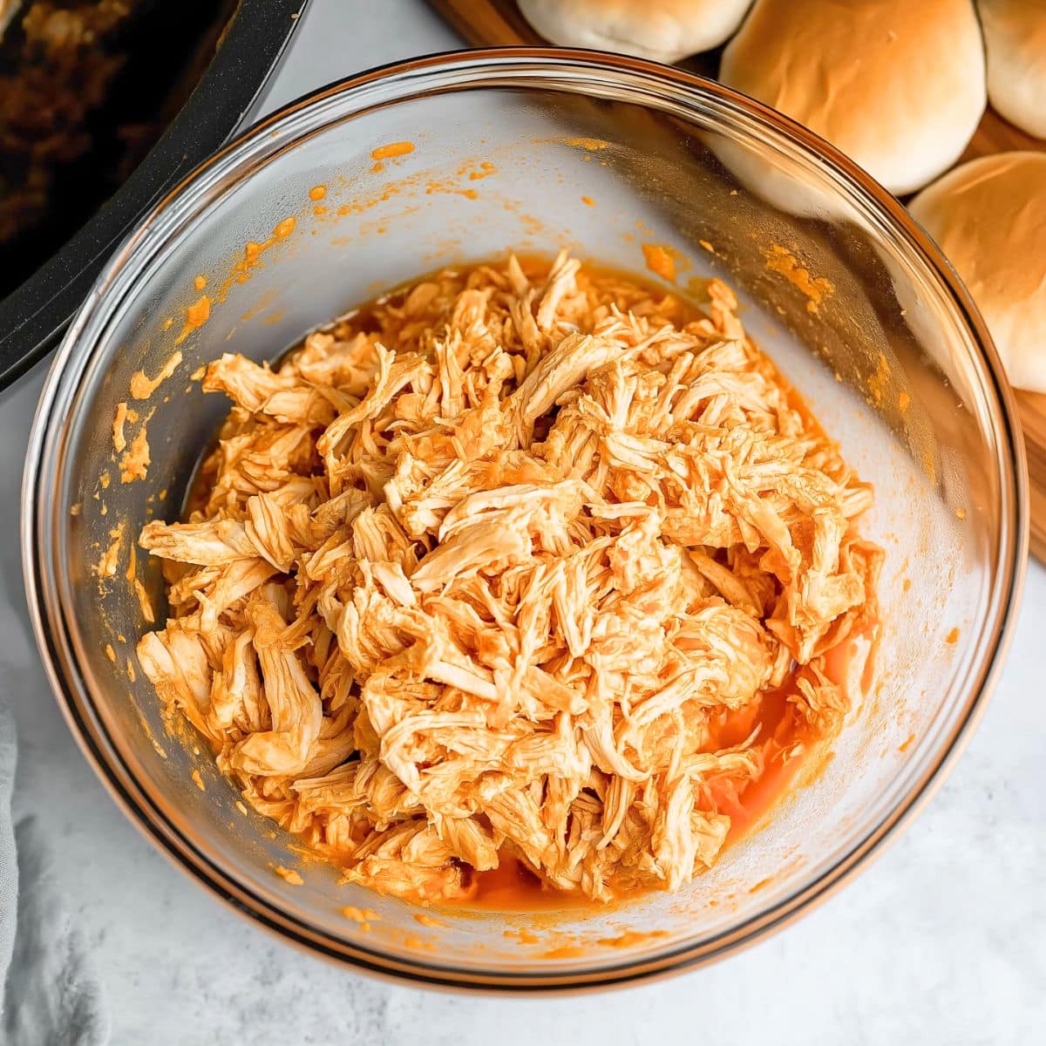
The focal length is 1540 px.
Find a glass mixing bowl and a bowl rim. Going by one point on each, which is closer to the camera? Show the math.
Glass mixing bowl: at (462, 210), depth ≈ 42.9 cm
Bowl rim: at (424, 969), depth ≈ 38.4 cm
Compare the depths: 38.4 < 42.9
Answer: bowl rim
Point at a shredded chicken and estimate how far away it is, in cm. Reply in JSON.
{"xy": [509, 580], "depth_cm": 36.0}
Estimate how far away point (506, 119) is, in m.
0.406
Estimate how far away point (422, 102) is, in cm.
39.5
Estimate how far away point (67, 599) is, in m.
0.384
